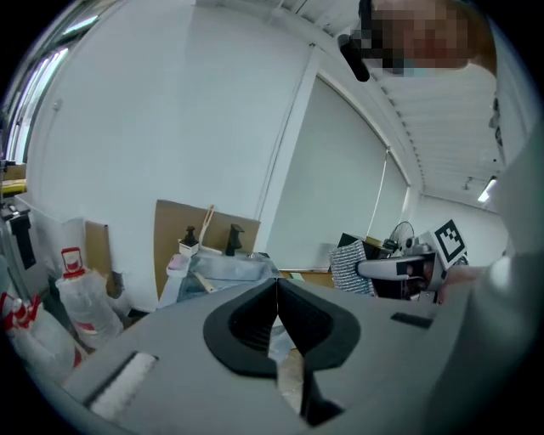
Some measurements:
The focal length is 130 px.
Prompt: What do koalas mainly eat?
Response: Koalas mainly eat eucalyptus leaves.

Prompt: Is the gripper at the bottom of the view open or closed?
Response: Open

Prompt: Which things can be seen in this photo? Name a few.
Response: Gripper, table, white wall, cardboard, plastic bags, fan, person

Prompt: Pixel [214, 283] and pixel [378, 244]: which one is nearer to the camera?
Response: pixel [214, 283]

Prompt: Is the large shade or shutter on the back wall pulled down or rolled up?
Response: It is pulled down.

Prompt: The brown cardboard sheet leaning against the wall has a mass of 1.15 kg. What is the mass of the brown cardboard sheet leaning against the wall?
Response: 1.15 kg

